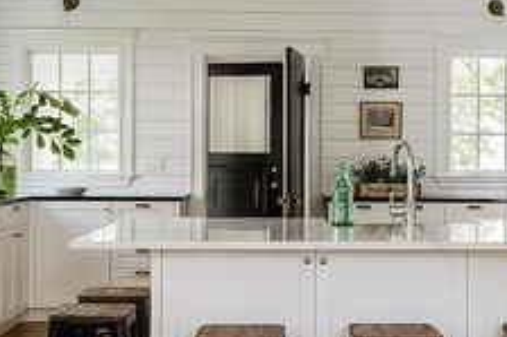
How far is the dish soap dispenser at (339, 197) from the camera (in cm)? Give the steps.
Endpoints: (342, 160), (341, 226)
Real span ≈ 28.9 cm
Span in pixels = √((342 - 341)² + (226 - 160)²) = 66 px
Focal length ≈ 900 px
Distance = focal length × real span / span in pixels = 900 × 28.9 / 66 = 394.1 cm
